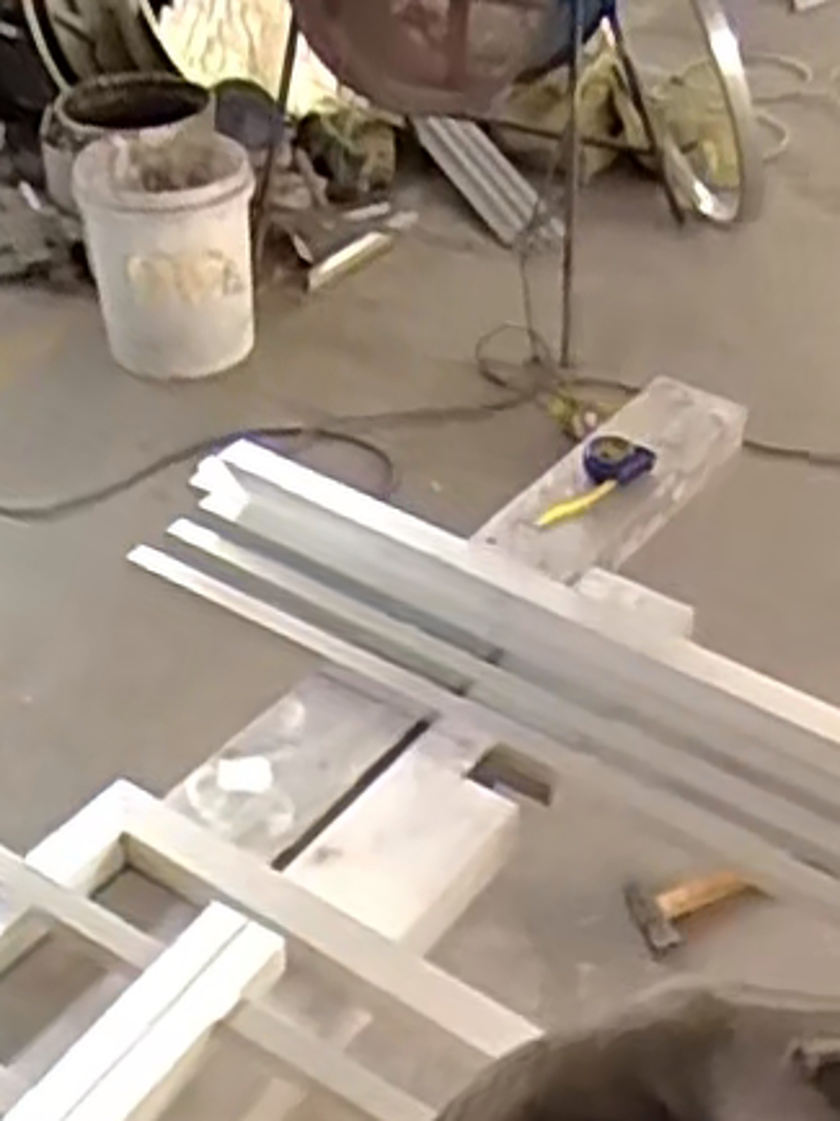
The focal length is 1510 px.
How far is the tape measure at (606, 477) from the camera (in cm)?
167.8
